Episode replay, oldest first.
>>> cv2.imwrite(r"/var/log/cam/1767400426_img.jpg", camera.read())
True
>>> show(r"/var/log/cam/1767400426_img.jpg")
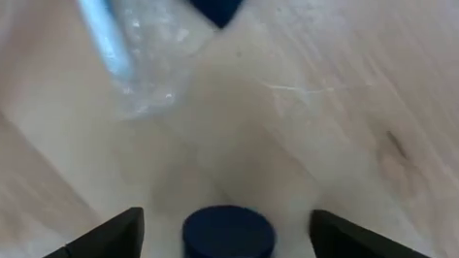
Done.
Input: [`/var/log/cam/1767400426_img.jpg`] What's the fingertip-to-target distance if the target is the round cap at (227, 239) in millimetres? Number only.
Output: 14
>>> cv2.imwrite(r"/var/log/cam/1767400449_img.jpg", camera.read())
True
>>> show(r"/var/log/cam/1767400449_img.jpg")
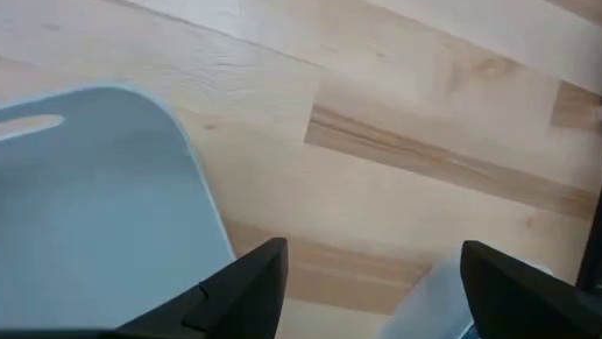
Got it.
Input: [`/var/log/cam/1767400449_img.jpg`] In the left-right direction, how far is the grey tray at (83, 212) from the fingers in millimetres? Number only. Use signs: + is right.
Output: -142
